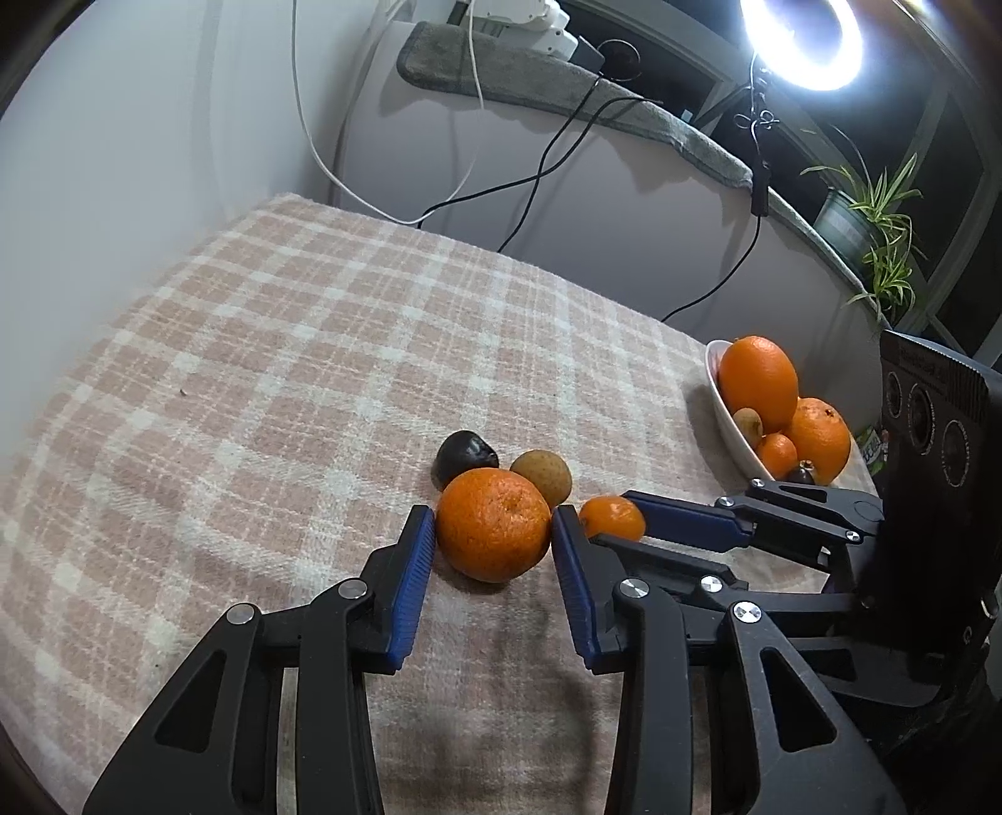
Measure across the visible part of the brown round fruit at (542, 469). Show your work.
True span ≈ 2.6 cm
Edge pixels: (524, 453), (569, 495)
Span in pixels = √((569 - 524)² + (495 - 453)²) = 62 px
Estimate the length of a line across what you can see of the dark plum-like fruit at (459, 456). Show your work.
True span ≈ 2.4 cm
Edge pixels: (433, 467), (489, 444)
Span in pixels = √((489 - 433)² + (467 - 444)²) = 61 px
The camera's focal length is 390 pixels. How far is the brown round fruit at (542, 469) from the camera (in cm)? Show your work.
Distance from the camera = focal length × true span / span in pixels = 390 × 2.6 / 62 = 16.4 cm
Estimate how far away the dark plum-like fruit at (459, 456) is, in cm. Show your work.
Distance from the camera = focal length × true span / span in pixels = 390 × 2.4 / 61 = 15.3 cm
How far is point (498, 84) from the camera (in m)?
0.298
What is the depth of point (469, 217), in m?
0.432
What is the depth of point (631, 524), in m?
0.136
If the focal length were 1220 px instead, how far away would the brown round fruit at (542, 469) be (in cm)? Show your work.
Distance from the camera = focal length × true span / span in pixels = 1220 × 2.6 / 62 = 51.2 cm
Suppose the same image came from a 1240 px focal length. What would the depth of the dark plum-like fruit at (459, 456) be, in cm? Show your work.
Distance from the camera = focal length × true span / span in pixels = 1240 × 2.4 / 61 = 48.8 cm
